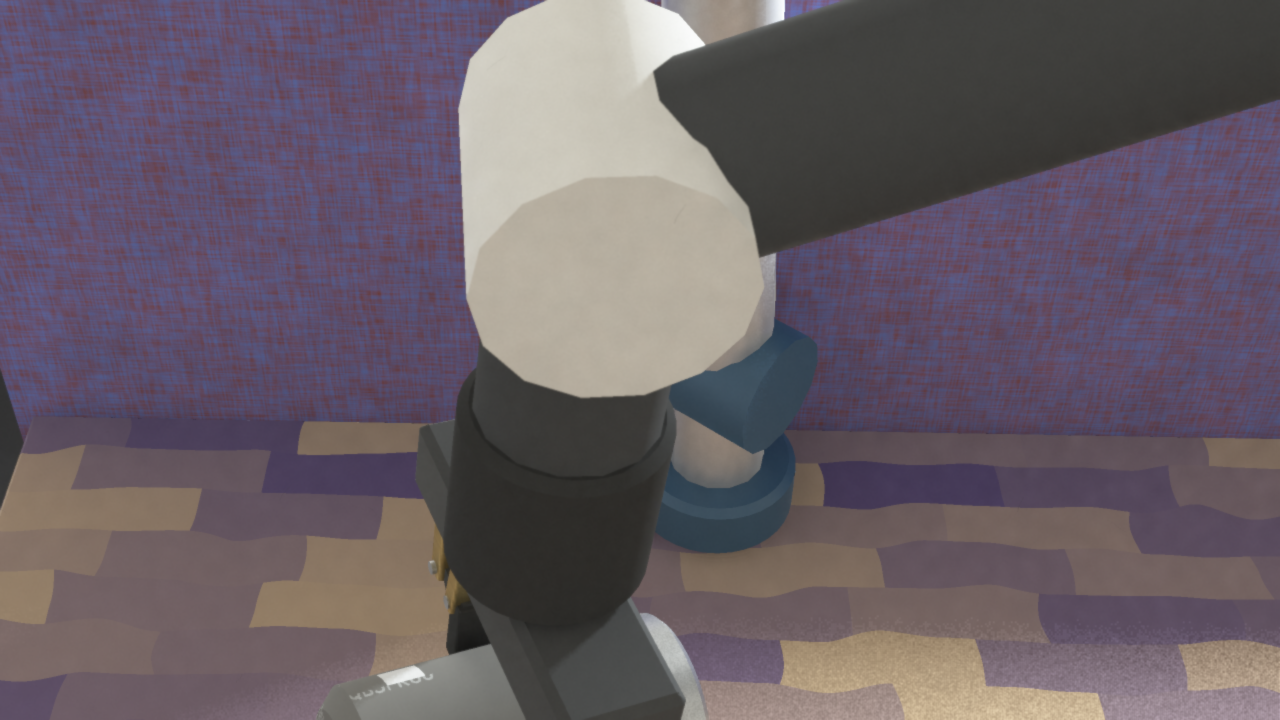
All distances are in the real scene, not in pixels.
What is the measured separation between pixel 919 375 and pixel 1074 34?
1.973ft

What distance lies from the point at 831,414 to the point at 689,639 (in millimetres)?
172

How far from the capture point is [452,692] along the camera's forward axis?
1.717 feet

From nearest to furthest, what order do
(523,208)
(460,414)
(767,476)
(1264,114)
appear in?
(523,208) → (460,414) → (1264,114) → (767,476)

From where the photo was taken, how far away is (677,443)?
2.939 feet

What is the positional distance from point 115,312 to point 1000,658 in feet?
1.628

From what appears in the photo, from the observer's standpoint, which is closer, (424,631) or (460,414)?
(460,414)

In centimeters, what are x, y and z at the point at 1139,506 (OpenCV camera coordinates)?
(27.4, 8.0, 94.7)

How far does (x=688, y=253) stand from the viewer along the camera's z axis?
0.371m

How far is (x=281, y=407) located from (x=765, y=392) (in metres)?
0.294

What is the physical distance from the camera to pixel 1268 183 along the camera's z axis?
0.863 meters

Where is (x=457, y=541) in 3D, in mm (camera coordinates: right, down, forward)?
(-49, 48, 462)

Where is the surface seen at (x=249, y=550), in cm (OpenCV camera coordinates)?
(-20.5, 10.0, 90.7)

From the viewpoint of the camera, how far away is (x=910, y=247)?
89.1cm

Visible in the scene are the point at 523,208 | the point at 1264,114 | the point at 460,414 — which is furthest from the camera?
the point at 1264,114

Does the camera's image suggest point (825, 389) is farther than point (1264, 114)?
Yes

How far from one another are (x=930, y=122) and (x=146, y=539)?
2.125ft

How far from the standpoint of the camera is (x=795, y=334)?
0.849 m

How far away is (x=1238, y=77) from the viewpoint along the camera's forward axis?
1.199 ft

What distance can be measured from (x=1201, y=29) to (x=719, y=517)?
55.8cm

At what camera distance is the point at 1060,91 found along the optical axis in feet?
1.198

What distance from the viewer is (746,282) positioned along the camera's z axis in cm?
37.9
